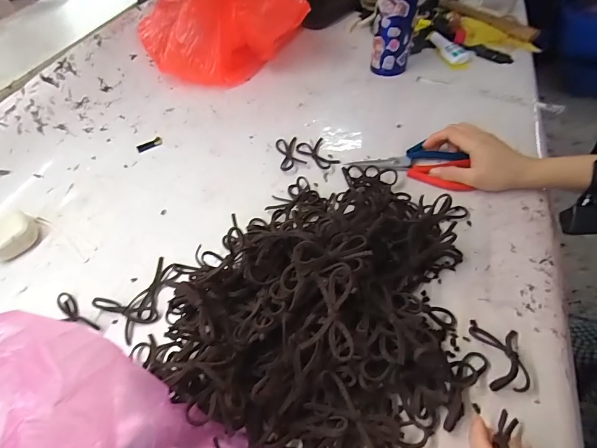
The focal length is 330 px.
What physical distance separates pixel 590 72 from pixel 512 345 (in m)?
1.554

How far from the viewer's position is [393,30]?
1.765ft

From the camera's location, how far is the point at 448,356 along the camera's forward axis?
1.039ft

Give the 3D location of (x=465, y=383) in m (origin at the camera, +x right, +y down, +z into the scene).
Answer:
(0.139, 0.135, 0.292)

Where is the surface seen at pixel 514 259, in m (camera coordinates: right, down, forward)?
(0.230, 0.038, 0.376)

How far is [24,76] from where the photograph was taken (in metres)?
0.495

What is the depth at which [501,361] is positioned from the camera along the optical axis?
298 millimetres

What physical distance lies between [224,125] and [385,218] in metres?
0.328

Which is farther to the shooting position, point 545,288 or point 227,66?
point 227,66

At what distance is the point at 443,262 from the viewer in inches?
14.75

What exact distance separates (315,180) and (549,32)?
1370mm

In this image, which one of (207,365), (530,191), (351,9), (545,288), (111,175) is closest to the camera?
(207,365)

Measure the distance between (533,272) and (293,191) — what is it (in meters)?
0.281

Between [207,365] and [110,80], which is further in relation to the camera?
[110,80]

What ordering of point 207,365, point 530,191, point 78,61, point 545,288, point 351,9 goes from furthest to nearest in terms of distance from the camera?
point 351,9, point 78,61, point 530,191, point 545,288, point 207,365

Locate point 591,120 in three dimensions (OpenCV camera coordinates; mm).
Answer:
(1205, -429, 1472)

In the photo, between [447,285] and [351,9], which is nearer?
[447,285]

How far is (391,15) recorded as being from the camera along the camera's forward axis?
20.70 inches

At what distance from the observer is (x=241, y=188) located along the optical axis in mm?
458

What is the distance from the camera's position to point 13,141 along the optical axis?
1.530 feet

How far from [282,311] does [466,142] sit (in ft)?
1.031

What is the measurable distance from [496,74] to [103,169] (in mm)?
646

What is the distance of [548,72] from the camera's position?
53.44 inches
